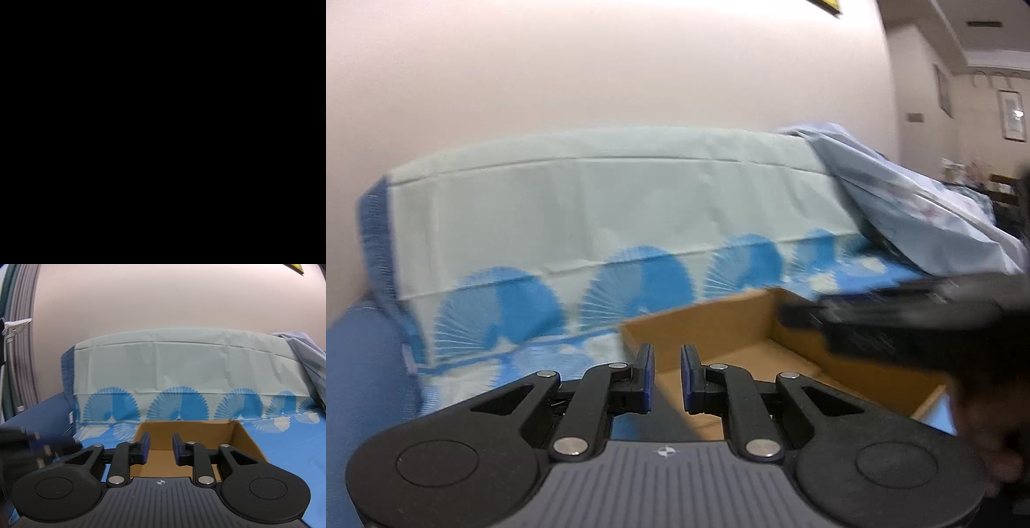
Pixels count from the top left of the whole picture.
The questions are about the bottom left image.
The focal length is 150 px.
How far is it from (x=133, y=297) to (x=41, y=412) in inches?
29.17

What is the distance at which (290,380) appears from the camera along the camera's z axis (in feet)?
2.039

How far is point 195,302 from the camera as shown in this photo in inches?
27.70

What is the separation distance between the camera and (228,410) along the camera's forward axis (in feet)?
2.150

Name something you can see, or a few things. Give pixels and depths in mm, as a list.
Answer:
- backrest (183, 361): 635 mm
- plain wall (163, 301): 704 mm
- dark blue armrest (41, 414): 446 mm
- box (195, 433): 430 mm
- blue cloth (285, 447): 409 mm

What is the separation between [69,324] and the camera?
2.393 feet

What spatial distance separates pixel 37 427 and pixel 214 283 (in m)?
1.130

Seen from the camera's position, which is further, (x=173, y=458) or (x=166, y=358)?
(x=166, y=358)

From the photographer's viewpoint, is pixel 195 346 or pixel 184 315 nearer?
pixel 195 346

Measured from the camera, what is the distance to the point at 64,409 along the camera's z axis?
57.7 centimetres

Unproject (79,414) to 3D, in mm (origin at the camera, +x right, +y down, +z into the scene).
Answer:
(-396, 69, 649)

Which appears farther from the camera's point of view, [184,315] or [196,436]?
[184,315]

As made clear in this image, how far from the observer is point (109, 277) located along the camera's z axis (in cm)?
65.0

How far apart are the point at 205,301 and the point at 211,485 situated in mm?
911

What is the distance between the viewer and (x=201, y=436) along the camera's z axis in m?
0.432

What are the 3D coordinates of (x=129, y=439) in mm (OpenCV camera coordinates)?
(-127, 150, 567)

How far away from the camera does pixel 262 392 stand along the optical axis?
635 mm

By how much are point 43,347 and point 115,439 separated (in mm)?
857
